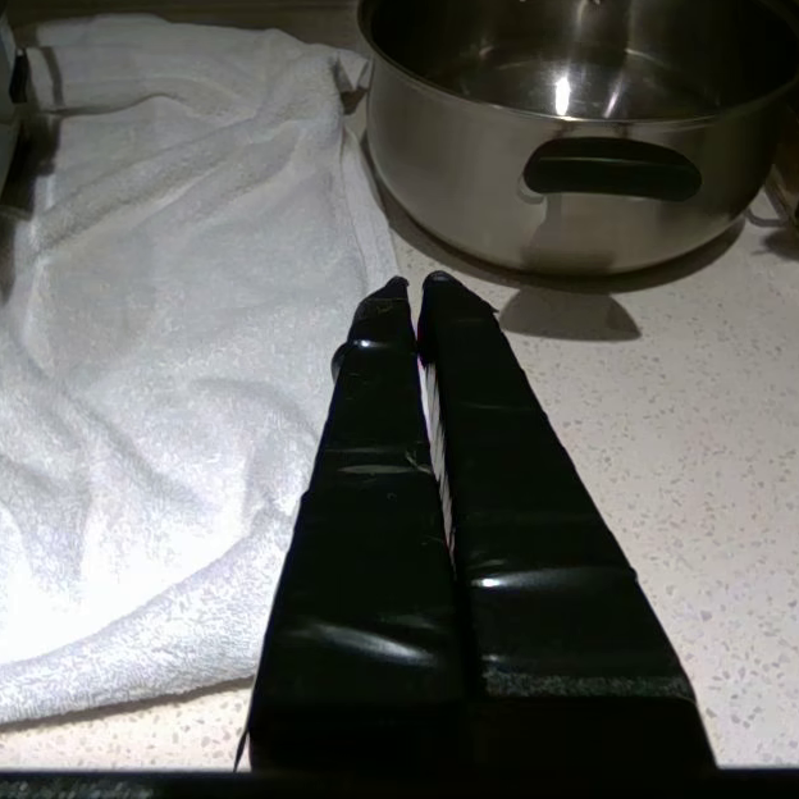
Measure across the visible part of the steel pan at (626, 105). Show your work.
Real size ≈ 21.8 cm
Endpoints: (367, 97), (787, 110)
Size in pixels = √((787 − 367)² + (110 − 97)²) = 420 px
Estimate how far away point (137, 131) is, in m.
0.569
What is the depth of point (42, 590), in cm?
33.1
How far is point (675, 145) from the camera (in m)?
0.379
